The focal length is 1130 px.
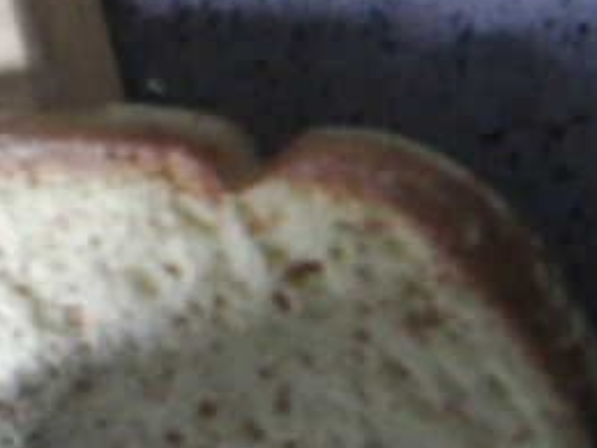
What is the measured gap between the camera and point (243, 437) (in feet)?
0.377

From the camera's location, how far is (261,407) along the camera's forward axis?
0.371 ft

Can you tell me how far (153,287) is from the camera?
0.378 ft

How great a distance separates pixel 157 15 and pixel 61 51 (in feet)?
0.047

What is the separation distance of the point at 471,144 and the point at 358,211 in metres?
0.032

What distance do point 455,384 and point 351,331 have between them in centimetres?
1.1

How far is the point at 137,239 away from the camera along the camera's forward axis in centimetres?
11.5

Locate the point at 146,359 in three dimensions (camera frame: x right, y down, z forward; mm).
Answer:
(-16, 14, 118)

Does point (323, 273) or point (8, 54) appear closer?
point (323, 273)

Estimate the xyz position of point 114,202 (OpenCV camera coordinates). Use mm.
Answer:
(-19, -2, 115)

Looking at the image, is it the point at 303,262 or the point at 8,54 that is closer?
the point at 303,262

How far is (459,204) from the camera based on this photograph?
0.103m

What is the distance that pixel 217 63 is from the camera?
0.145m

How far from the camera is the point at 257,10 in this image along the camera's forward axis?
0.462 feet

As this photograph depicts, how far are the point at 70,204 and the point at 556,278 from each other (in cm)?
5.0

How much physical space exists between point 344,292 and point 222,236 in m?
0.013

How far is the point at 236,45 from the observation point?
0.471 feet

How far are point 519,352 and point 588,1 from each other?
0.042 m

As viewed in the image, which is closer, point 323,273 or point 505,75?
point 323,273

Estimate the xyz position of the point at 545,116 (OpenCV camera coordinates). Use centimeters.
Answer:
(2.7, -1.2, 12.6)

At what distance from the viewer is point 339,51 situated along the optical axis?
137 millimetres
